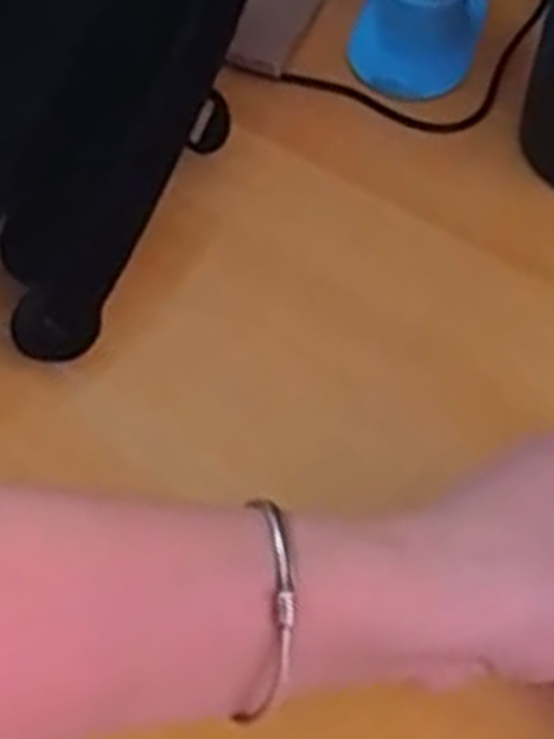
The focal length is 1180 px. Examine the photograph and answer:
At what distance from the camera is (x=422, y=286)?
0.465 metres

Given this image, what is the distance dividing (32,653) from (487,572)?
11.4 centimetres

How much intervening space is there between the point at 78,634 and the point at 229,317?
0.215 m

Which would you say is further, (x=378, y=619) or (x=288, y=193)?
(x=288, y=193)

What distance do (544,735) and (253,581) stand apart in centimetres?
13.2

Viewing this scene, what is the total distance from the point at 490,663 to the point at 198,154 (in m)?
0.240

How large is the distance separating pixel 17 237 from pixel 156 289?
7.9cm

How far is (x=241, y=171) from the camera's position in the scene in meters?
0.483

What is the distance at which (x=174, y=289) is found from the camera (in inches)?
18.68

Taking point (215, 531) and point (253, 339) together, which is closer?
point (215, 531)

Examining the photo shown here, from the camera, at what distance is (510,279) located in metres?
0.465

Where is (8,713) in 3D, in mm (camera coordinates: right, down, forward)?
(-60, 76, 273)

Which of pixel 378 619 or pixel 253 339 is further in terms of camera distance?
pixel 253 339

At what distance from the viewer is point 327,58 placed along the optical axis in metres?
0.513

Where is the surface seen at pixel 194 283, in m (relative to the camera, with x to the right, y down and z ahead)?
(-0.034, -0.035, 0.474)

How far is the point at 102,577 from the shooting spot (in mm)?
274

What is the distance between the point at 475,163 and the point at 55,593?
11.57 inches

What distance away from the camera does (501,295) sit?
0.462 meters

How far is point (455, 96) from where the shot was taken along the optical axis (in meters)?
0.510

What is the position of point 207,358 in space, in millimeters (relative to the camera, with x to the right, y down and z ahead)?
(-27, -5, 469)

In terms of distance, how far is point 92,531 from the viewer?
0.912 ft
